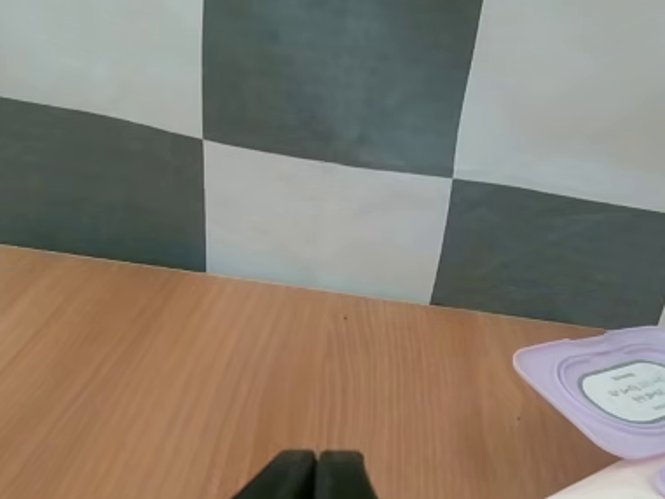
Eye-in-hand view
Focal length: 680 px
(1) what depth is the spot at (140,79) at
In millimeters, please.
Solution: 418 mm.
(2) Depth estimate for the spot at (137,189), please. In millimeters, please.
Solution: 451 mm.
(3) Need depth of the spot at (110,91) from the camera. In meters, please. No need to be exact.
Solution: 0.43 m.
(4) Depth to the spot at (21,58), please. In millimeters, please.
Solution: 427 mm.
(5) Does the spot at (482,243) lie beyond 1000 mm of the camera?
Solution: No.
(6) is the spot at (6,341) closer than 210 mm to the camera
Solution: No.
